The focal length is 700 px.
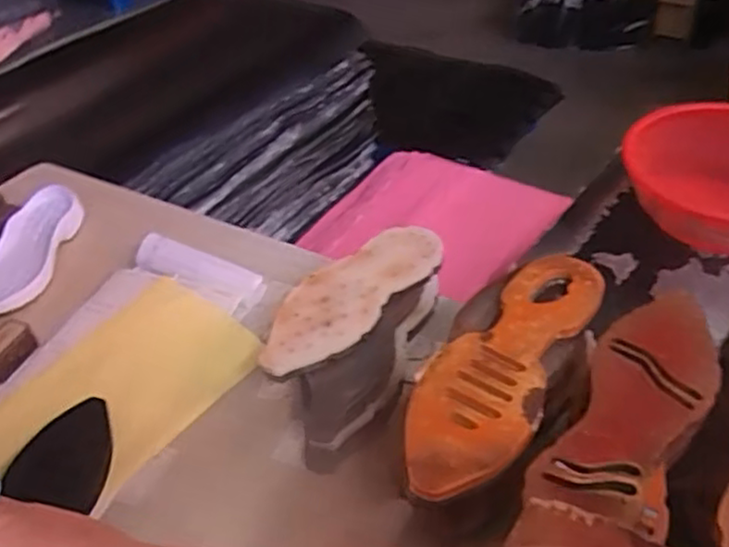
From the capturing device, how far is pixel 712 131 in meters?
1.414

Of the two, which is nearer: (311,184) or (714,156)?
(714,156)

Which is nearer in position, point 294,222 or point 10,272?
point 10,272

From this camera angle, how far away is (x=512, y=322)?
0.642m

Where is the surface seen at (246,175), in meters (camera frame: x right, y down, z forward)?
(-0.273, -0.227, 1.633)

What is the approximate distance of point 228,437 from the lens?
74.0cm

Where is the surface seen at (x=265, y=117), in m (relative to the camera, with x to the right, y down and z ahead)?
(-0.228, -0.361, 1.629)

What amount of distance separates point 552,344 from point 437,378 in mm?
120

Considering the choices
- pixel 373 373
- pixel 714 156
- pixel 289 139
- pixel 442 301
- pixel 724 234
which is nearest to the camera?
pixel 373 373

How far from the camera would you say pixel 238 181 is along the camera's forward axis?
1620 millimetres

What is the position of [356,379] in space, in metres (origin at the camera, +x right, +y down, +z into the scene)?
(-0.008, 0.102, 0.677)

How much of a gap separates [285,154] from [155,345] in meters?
0.948

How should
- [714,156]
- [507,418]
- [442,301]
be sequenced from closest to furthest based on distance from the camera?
[507,418] → [442,301] → [714,156]

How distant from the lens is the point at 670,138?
142.8cm

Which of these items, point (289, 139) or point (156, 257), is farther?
point (289, 139)

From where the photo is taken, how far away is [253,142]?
63.75 inches

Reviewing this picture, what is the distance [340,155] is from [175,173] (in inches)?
22.10

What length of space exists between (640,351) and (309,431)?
310 mm

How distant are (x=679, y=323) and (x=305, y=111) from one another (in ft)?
4.000

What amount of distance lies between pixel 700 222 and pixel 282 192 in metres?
0.948

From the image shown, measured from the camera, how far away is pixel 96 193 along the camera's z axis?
1.106 metres

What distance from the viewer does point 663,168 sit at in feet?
4.661

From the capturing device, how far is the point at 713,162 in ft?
4.640
